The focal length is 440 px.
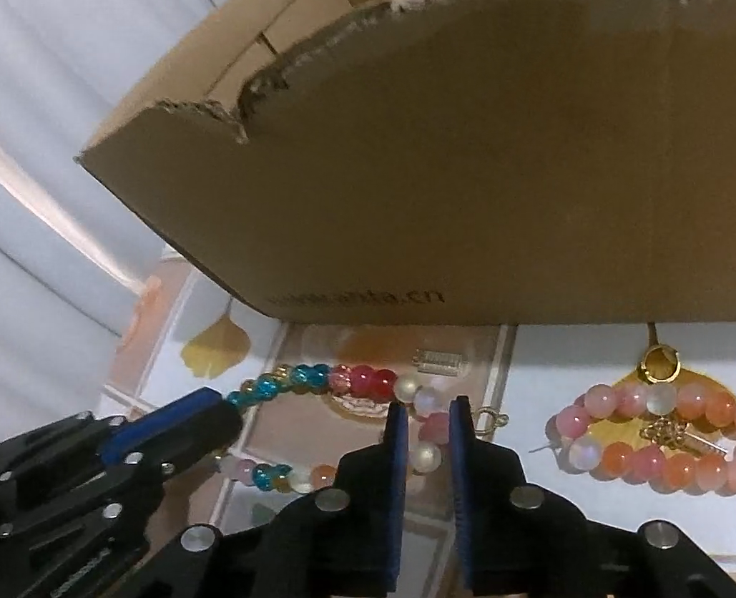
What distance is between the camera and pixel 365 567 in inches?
2.57

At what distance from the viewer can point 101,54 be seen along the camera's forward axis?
3.168ft

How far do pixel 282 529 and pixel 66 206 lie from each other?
1.195 meters

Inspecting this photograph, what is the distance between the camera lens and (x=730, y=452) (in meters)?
0.084

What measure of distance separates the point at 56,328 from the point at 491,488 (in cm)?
119.0

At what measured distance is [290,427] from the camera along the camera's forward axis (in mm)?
164

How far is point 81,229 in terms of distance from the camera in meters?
0.975

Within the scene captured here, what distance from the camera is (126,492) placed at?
145 mm

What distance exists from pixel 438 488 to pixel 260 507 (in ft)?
0.233

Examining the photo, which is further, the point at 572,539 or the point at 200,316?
the point at 200,316

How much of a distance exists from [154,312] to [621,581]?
27.2 cm

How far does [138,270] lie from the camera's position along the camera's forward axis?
112.4 centimetres

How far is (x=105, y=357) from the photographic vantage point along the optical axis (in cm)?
104.1

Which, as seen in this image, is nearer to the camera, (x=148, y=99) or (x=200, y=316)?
(x=148, y=99)

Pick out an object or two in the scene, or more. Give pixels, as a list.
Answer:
- pink-and-orange bead bracelet (665, 437)
- open cardboard box (572, 179)

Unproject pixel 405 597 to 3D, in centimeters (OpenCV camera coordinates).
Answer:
(0.9, 8.9, 10.9)

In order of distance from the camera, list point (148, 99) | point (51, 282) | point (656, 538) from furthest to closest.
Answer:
point (51, 282) → point (148, 99) → point (656, 538)

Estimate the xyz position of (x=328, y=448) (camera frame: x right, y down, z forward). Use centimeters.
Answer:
(-1.5, 5.3, 15.1)
